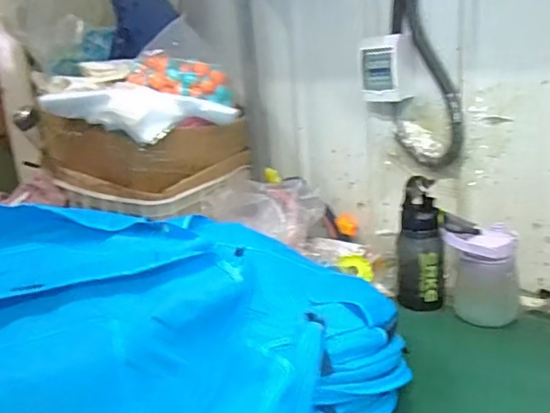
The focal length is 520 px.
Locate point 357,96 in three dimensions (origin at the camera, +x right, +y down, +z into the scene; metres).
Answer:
(0.188, -0.250, 1.176)

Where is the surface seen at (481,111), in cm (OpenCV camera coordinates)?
(39.3, -18.2, 98.8)

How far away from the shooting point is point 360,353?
677mm

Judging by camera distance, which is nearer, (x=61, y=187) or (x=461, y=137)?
(x=461, y=137)

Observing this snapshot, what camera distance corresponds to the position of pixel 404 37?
1.02 m

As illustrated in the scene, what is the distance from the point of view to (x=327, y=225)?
4.176 feet

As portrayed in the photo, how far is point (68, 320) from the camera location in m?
0.56

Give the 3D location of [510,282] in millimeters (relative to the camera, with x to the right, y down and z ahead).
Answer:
(418, 134, 919)

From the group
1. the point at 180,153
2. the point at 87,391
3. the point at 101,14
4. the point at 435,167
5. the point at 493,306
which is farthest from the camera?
the point at 101,14

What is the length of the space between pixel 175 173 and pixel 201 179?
0.233 feet

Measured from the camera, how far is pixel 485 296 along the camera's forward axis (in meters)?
0.94

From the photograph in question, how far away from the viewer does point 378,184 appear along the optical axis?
47.37 inches

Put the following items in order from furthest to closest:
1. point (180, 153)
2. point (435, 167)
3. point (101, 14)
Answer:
point (101, 14) → point (180, 153) → point (435, 167)

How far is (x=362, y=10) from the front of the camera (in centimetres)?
111.0

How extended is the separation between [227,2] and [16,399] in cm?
114.5

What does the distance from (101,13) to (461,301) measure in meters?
1.13

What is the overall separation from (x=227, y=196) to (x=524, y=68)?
64.9 cm

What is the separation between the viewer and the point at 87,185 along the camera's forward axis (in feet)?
3.90

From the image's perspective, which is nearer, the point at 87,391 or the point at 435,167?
the point at 87,391

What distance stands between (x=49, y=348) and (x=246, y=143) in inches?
33.26

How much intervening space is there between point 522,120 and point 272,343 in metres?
0.65

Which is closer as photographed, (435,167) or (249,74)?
(435,167)

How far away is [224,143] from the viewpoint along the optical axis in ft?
4.19
